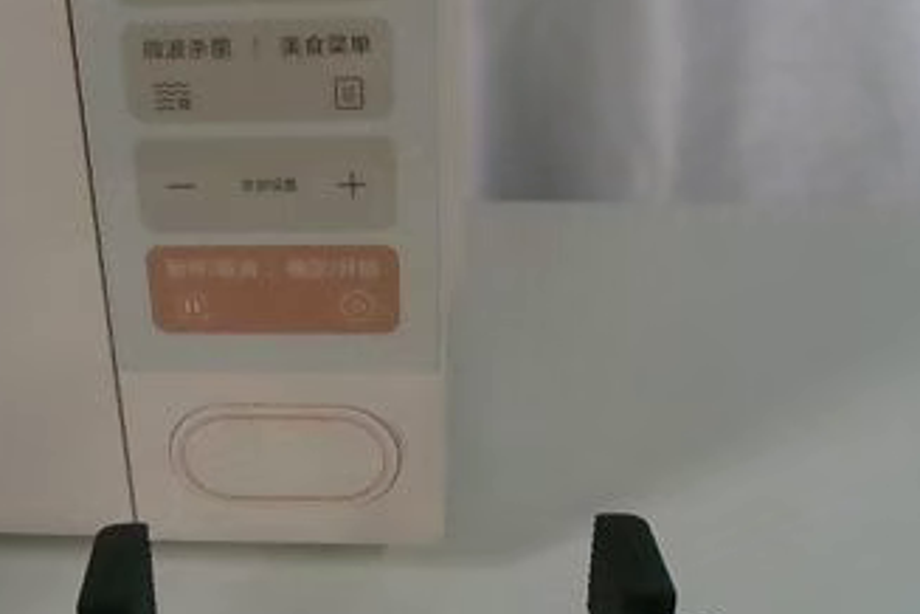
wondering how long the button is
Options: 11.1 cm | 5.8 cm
5.8 cm
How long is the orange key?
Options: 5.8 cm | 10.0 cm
5.8 cm
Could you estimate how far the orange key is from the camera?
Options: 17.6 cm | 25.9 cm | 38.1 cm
25.9 cm
